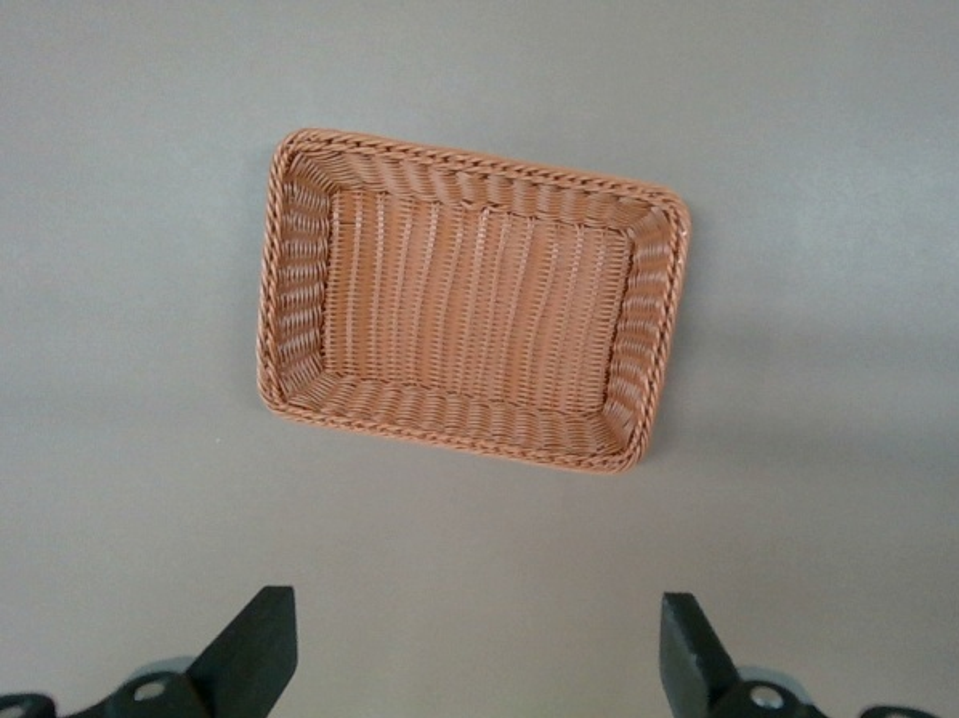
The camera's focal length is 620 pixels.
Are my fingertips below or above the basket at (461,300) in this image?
below
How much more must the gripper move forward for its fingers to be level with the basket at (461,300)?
approx. 0.421 metres
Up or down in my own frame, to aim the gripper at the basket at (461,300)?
up
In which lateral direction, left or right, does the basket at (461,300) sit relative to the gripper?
left
